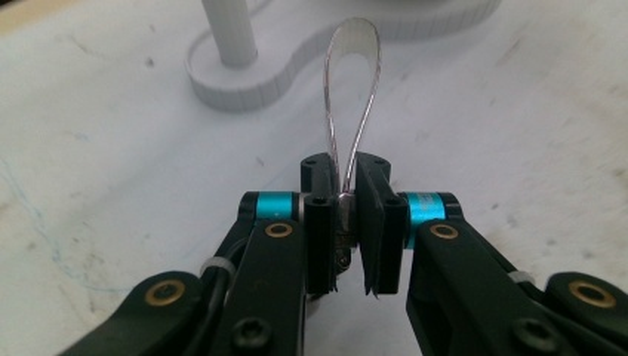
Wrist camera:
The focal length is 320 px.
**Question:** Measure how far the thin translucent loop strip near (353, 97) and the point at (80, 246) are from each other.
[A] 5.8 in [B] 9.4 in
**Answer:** [A]

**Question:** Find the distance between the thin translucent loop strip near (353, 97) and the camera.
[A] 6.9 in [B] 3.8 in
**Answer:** [A]

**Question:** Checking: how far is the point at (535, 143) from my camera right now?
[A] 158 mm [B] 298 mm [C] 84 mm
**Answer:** [A]

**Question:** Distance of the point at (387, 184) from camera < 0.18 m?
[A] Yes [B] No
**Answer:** [A]

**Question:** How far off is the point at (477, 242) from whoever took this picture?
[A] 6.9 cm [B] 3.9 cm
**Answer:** [A]

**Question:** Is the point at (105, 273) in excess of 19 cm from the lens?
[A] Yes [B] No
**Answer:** [B]

